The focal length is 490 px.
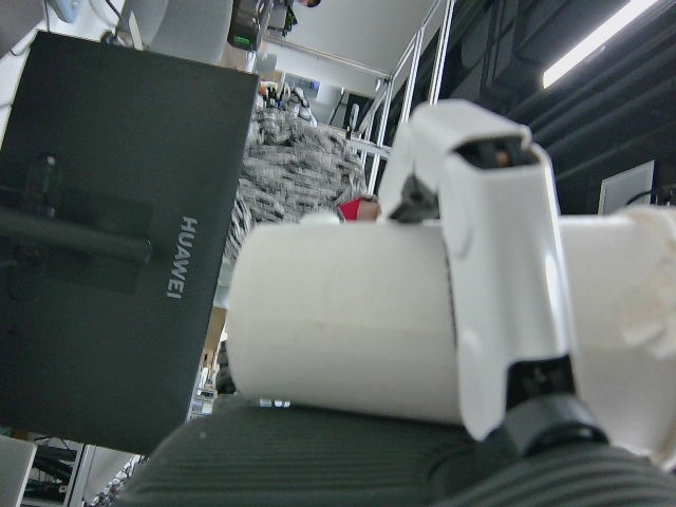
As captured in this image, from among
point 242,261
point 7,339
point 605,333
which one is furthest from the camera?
point 7,339

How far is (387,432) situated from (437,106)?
0.256ft

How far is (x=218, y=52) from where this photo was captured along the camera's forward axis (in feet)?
6.331

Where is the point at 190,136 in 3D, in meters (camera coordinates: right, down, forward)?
(-0.196, -0.159, 0.649)

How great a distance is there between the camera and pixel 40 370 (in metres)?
0.635

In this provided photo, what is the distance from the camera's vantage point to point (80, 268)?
2.077 feet

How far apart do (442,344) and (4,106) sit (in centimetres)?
93.1

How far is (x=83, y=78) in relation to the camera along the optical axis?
2.144 feet

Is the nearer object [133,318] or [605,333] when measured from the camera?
[605,333]

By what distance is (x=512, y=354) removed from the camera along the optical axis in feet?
0.284

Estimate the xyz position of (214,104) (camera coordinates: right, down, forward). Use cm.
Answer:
(-16.6, -20.4, 65.4)

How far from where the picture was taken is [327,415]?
0.116 metres

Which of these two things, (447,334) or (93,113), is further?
(93,113)

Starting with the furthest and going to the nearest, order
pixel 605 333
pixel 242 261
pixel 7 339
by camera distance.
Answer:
pixel 7 339 > pixel 242 261 > pixel 605 333

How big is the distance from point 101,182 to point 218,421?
61.5cm

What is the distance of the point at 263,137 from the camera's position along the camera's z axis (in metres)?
1.371

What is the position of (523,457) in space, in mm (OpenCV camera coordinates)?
(30, 33, 79)

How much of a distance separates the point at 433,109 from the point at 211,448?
90mm

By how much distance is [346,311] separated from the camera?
0.116 meters

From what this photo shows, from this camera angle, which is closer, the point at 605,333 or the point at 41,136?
the point at 605,333

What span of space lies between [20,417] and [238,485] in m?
0.702

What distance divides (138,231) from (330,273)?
57.5 centimetres

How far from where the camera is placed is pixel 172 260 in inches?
25.17
